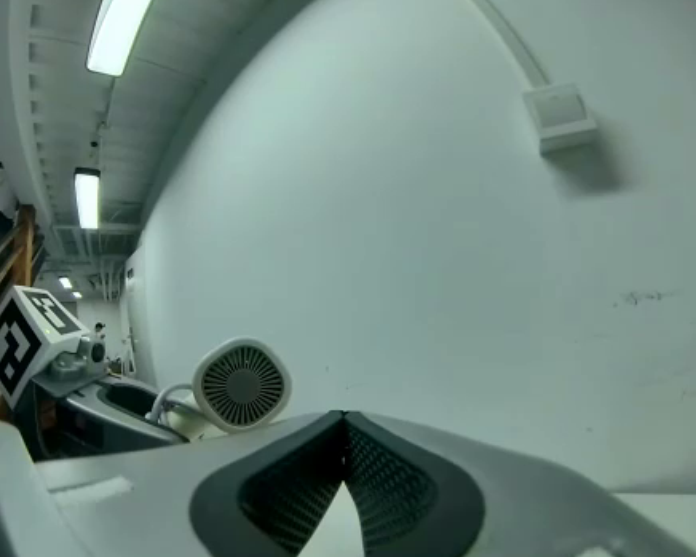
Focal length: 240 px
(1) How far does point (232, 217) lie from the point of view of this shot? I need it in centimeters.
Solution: Around 80.0 cm.
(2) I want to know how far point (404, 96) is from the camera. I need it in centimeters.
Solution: Around 41.0 cm.
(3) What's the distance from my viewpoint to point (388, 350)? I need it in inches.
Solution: Around 17.2 in.
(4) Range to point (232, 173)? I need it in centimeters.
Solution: Around 81.2 cm.
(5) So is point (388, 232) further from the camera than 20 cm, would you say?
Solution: Yes.
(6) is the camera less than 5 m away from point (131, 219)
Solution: Yes.
